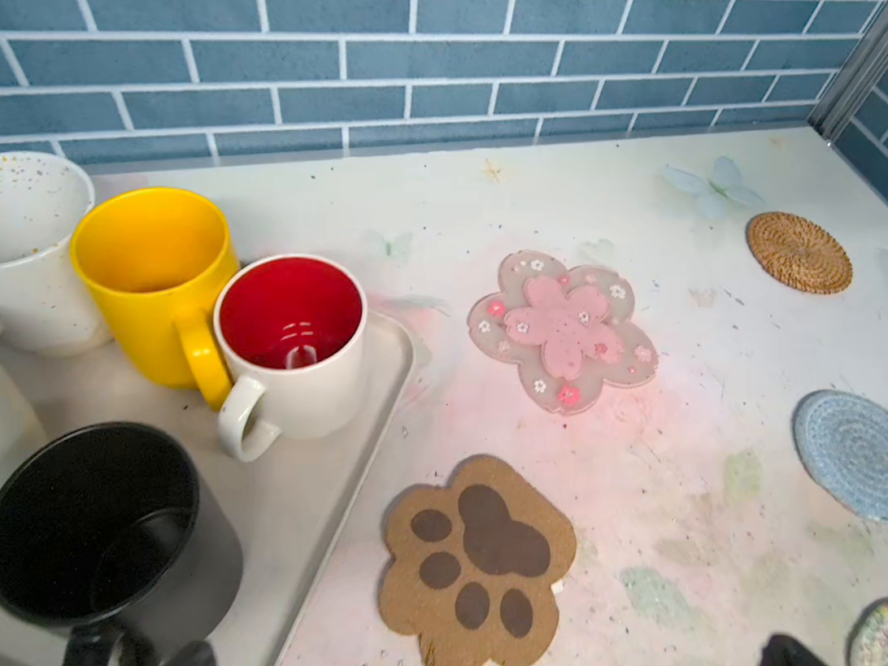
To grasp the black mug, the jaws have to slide left.
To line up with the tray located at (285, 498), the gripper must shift left.
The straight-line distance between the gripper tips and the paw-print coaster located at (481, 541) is 10.2 in.
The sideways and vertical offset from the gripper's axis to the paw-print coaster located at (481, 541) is 0.2 in left and 7.0 in down.
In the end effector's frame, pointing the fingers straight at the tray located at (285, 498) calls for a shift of 4.9 in left and 5.9 in down.
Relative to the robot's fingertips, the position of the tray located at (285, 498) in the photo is higher.
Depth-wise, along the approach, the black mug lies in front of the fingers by 6.1 in.
